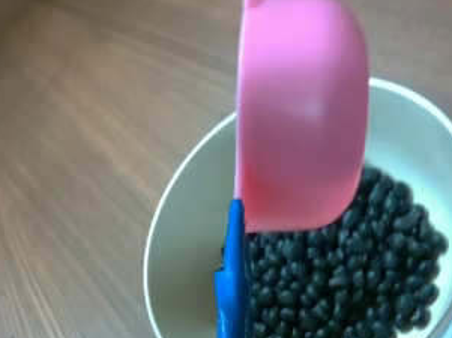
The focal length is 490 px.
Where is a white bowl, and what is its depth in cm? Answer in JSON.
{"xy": [416, 149], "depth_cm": 24.2}
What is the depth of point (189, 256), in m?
0.287
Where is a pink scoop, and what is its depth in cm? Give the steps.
Position in the image: (302, 56)
Opposite edges: (238, 108), (367, 113)
Size in the image = √((367 - 238)² + (113 - 108)²) = 129 px
Physical size ≈ 3.6 cm
Depth = focal length × physical size / size in the image = 490 × 3.6 / 129 = 13.7 cm
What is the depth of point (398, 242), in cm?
25.1
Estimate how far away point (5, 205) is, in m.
0.570
